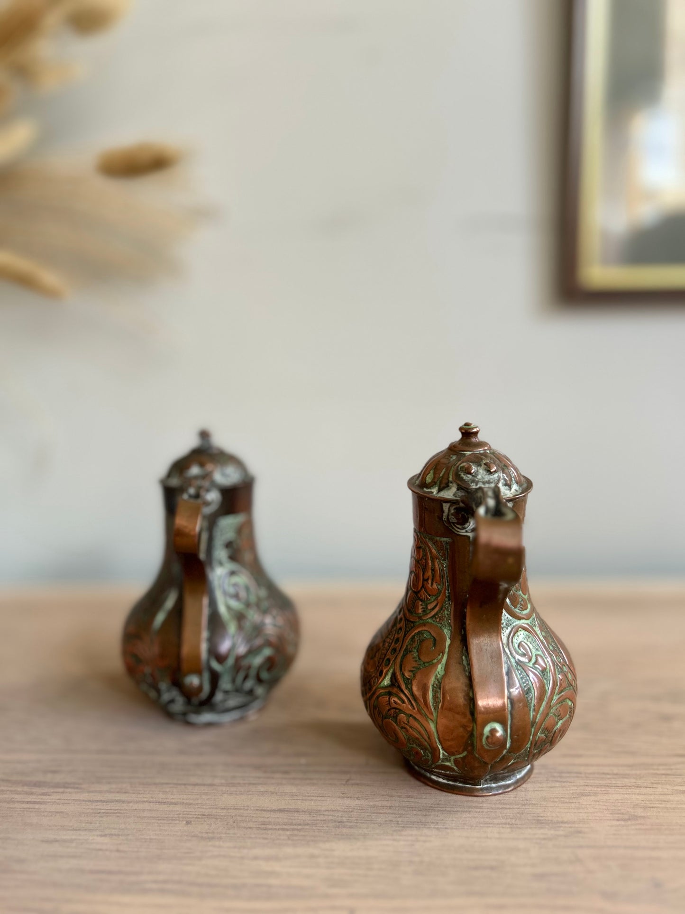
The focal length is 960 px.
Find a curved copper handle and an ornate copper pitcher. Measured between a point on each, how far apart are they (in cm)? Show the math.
Curved copper handle: at (488, 620), depth: about 34.0 cm
Ornate copper pitcher: at (469, 633), depth: about 34.1 cm
Offset in the image plane: about 0.8 cm
Depth offset = 34.1 - 34.0 = 0.1 cm
Straight-line distance = sqrt(offset in the image plane^2 + depth offset^2) = sqrt(0.8^2 + 0.1^2) = 0.8 cm
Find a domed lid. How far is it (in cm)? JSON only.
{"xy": [469, 470], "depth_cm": 34.3}
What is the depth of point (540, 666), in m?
0.350
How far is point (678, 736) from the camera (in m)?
0.394
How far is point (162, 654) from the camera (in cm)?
39.8
